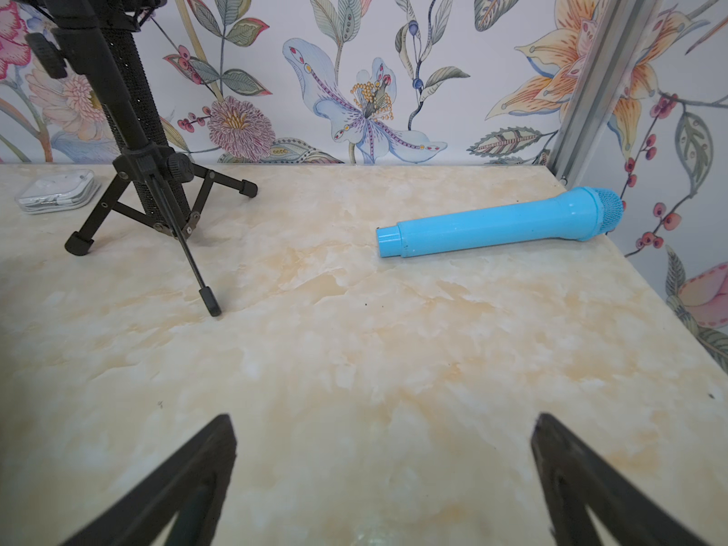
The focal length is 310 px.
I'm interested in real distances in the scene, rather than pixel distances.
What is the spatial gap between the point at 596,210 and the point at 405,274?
0.188 metres

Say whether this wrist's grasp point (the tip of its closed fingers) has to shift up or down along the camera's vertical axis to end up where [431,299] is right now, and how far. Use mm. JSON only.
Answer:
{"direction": "up", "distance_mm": 28}

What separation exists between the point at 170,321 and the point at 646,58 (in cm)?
53.8

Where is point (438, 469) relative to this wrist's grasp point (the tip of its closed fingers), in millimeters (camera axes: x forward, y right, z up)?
(73, 35, -53)

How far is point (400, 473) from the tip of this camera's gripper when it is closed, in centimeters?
9.1

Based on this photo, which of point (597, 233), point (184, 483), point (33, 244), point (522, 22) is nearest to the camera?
point (184, 483)

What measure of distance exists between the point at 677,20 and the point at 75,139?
742mm

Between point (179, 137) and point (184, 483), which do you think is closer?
point (184, 483)

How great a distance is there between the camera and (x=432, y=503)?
0.523 feet

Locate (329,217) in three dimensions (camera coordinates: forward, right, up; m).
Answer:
(0.331, -0.036, 0.056)

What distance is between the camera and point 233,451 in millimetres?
103

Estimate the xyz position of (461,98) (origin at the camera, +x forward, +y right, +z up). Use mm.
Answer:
(399, 133, 221)

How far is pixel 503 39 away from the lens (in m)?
0.353

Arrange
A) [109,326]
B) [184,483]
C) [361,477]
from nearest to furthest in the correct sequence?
[184,483] < [361,477] < [109,326]

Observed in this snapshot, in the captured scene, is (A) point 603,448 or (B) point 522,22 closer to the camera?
(A) point 603,448

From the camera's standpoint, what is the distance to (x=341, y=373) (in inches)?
8.29

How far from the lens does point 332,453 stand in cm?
17.7

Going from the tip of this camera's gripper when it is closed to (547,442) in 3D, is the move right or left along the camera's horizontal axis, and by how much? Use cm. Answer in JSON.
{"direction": "right", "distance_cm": 4.7}

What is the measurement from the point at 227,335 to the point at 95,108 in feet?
1.307

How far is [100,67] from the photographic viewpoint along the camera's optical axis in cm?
20.0

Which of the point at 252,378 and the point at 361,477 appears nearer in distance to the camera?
the point at 361,477

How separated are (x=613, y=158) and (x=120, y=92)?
510mm

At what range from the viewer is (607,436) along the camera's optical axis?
0.577 ft

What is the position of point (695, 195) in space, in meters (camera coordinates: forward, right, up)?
(0.269, 0.319, 0.069)

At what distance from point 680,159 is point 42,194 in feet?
2.169

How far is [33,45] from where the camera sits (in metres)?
0.179

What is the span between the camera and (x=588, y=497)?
0.070 metres
